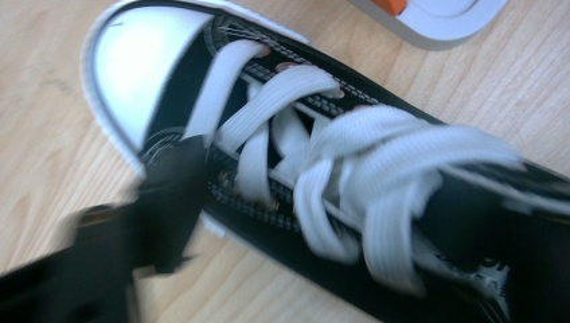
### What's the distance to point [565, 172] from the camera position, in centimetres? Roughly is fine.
13 cm

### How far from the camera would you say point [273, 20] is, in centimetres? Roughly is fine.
14 cm

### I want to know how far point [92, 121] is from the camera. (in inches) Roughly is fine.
6 in

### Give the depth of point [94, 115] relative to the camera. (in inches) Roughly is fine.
6 in

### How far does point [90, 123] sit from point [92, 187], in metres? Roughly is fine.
0.04 m

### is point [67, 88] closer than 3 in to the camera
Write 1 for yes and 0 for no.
0

